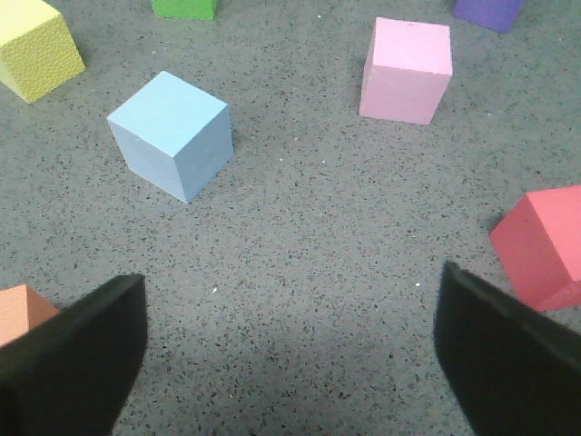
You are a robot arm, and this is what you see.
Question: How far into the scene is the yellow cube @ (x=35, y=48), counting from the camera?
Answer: 36.6 cm.

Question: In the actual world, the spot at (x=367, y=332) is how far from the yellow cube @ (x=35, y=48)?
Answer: 34.1 cm.

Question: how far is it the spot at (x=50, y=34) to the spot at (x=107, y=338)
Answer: 36.3 cm.

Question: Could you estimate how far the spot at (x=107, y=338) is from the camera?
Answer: 8.7 cm.

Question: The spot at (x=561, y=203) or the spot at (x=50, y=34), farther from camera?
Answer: The spot at (x=50, y=34).

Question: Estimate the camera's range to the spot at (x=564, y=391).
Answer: 6.8 cm.

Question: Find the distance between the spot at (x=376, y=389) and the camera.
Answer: 27.7 cm.

